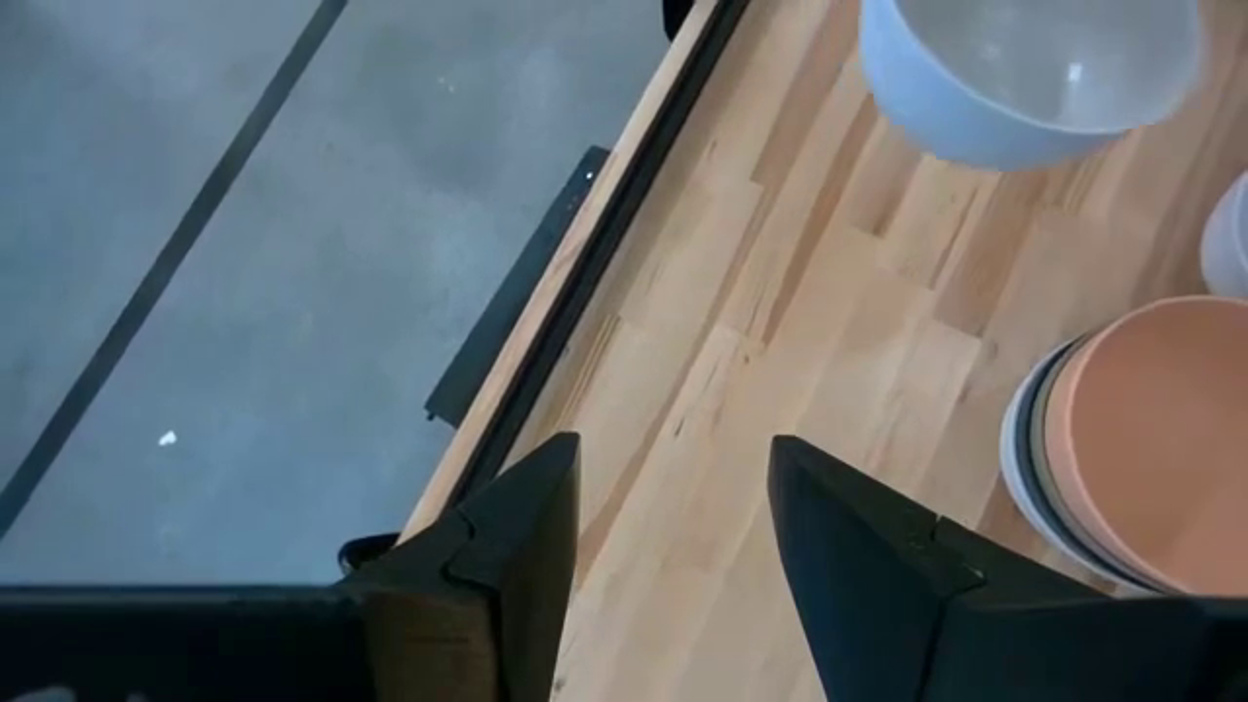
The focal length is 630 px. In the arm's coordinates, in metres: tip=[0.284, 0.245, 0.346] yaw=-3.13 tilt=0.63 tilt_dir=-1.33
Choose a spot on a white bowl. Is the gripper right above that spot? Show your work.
White bowl: pixel (1011, 80)
Where the gripper would land: (728, 510)
Error right in the picture ≈ 0.153 m
Error up in the picture ≈ 0.204 m
Picture right, in the arm's axes = (cos(yaw), sin(yaw)) = (cos(-3.13), sin(-3.13)) = (-1.000, -0.012)
Picture up, in the arm's axes = (-sin(yaw), cos(yaw)) = (0.012, -1.000)
Move = error right × picture right + error up × picture up = 0.153 × (-1.000, -0.012) + 0.204 × (0.012, -1.000) = (-0.151, -0.206) m
New position = tip + move = (0.284, 0.245) + (-0.151, -0.206) = (0.133, 0.039) m
Length of the move = √((-0.151)² + (-0.206)²) = 0.255 m
Lined up (within 0.02 m)? 0.255 ≥ 0.02, so no
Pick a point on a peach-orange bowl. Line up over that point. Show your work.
Peach-orange bowl: pixel (1145, 416)
Where the gripper would land: (728, 510)
Error right in the picture ≈ 0.214 m
Error up in the picture ≈ 0.042 m
Picture right, in the arm's axes = (cos(yaw), sin(yaw)) = (cos(-3.13), sin(-3.13)) = (-1.000, -0.012)
Picture up, in the arm's axes = (-sin(yaw), cos(yaw)) = (0.012, -1.000)
Move = error right × picture right + error up × picture up = 0.214 × (-1.000, -0.012) + 0.042 × (0.012, -1.000) = (-0.213, -0.045) m
New position = tip + move = (0.284, 0.245) + (-0.213, -0.045) = (0.071, 0.200) m
Length of the move = √((-0.213)² + (-0.045)²) = 0.218 m
Lined up to begin with (within 0.02 m)? 0.218 ≥ 0.02, so no
